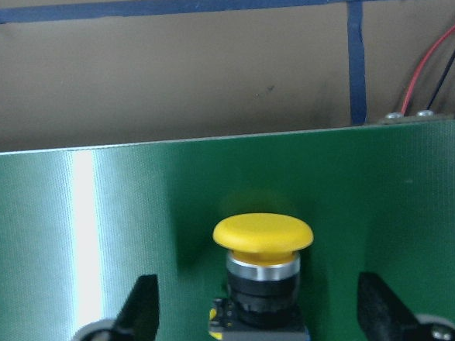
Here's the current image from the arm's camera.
Relative to the jaws and in their own frame, the yellow-capped push button near (264, 239) is 2 mm to the right, 26 mm up and 15 mm back.
